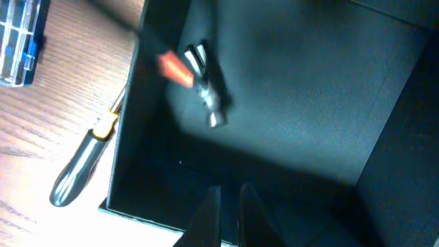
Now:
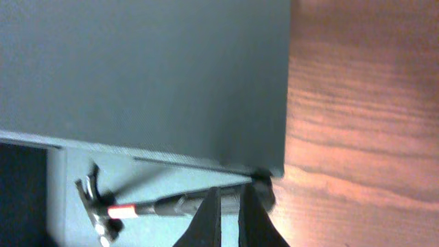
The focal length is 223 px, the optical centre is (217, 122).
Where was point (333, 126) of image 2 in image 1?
out of view
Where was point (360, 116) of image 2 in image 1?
out of view
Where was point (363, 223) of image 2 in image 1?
out of view
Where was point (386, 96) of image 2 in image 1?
out of view
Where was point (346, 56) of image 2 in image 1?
out of view
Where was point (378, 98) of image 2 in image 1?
out of view
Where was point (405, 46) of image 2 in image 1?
out of view
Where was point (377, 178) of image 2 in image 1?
out of view
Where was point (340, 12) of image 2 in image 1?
out of view
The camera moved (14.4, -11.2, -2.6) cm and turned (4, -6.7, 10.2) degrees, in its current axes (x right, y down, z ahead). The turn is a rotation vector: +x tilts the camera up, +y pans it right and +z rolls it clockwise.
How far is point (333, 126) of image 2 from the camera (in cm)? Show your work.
Match in image 1: out of view, so can't triangulate
Depth by eye ≈ 18.7 cm
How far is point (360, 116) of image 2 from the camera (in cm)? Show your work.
Match in image 1: out of view, so can't triangulate
Depth by eye ≈ 18.4 cm
